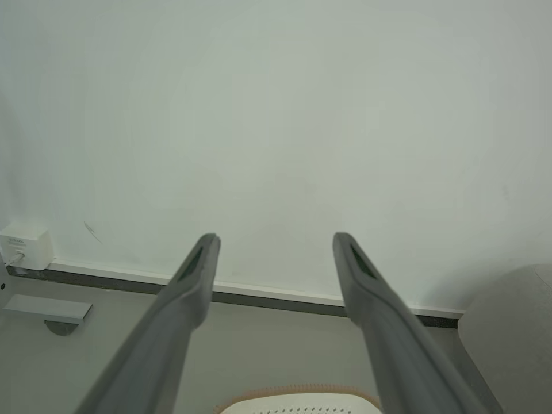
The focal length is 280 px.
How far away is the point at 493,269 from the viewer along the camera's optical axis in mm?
708

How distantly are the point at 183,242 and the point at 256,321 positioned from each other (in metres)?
0.27

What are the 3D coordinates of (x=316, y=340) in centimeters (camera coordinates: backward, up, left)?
(-68.0, -33.2, -10.1)

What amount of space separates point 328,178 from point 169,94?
0.34 m

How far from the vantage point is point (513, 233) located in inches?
25.86

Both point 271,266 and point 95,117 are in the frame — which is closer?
point 95,117

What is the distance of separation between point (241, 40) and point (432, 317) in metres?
0.83

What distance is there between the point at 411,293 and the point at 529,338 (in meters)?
0.28

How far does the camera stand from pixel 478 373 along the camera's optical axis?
0.57 meters

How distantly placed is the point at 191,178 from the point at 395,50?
438 millimetres

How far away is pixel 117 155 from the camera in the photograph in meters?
0.55

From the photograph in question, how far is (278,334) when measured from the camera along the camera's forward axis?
0.68m

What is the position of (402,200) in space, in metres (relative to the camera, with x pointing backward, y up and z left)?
(-0.611, 0.013, -0.274)

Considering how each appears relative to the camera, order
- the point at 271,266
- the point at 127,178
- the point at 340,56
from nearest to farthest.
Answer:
1. the point at 340,56
2. the point at 127,178
3. the point at 271,266

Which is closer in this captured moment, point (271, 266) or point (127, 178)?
point (127, 178)

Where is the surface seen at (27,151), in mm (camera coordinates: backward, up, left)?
(-535, 112, 498)

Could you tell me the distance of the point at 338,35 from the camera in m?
0.47

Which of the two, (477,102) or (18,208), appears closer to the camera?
(477,102)

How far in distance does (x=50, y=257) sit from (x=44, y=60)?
0.43 metres

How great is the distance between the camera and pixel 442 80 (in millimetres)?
502

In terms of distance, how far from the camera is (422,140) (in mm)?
551

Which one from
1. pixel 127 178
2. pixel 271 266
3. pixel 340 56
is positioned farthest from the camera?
pixel 271 266

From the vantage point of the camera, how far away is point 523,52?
18.99 inches
